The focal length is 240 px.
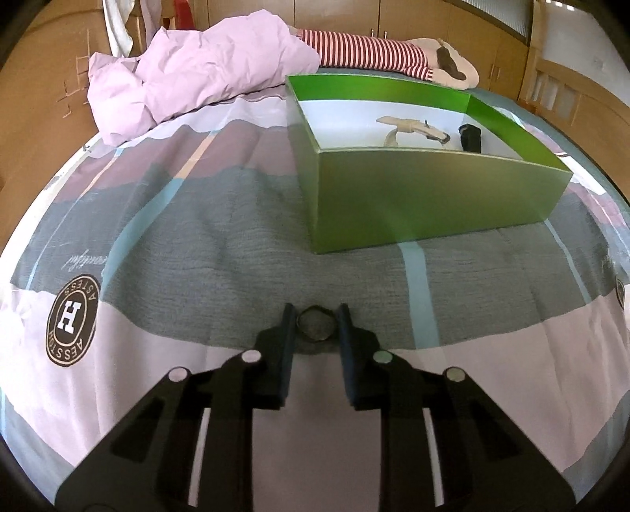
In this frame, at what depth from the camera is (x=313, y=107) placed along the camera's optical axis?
0.826 ft

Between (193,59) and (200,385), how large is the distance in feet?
1.75

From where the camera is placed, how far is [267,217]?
17.1 centimetres

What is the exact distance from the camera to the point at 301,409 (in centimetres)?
9.4

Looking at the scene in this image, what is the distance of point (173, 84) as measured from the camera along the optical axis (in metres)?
0.30

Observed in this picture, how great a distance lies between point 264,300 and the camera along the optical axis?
0.428 ft

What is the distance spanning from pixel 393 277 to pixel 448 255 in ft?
0.16

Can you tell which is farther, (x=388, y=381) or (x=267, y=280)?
(x=267, y=280)

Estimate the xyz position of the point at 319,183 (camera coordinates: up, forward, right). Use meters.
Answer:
(0.031, 0.110, 0.002)

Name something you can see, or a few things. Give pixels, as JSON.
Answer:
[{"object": "dark ring", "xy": [315, 324]}]

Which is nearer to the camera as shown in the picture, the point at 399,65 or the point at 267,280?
the point at 267,280

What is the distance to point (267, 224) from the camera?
167 mm

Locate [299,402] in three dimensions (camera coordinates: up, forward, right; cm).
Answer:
(-7.0, 9.6, -0.7)

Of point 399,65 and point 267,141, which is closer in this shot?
point 267,141

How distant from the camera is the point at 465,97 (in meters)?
0.25

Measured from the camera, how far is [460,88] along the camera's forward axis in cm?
63.5

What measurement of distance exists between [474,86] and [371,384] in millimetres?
1180

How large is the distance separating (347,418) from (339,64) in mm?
956
